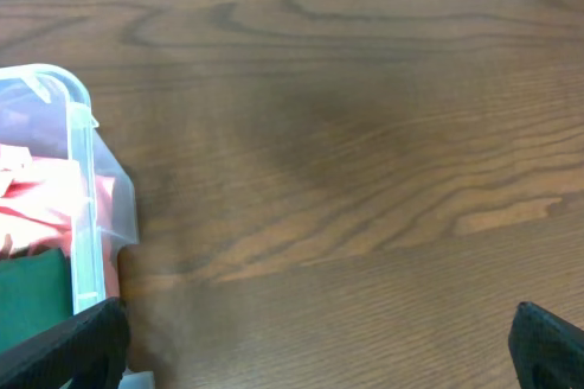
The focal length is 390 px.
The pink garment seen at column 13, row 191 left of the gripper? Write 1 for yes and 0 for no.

1

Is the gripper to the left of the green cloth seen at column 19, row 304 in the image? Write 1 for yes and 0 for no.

0

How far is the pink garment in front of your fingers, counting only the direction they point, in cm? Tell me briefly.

17cm more.

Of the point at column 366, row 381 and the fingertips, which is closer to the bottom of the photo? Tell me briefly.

The point at column 366, row 381 is closer to the bottom edge than the fingertips.

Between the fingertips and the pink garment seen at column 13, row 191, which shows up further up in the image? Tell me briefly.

In the image, the pink garment seen at column 13, row 191 appears further up.

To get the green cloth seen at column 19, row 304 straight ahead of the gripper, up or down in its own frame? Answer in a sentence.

For pointing at the green cloth seen at column 19, row 304, the required vertical shift in the gripper frame is down.

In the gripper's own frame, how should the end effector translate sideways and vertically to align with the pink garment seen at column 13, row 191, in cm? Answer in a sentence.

Move the gripper 22cm to the left and 4cm down.

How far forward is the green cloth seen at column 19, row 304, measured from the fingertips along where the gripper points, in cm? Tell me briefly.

Roughly 11cm.

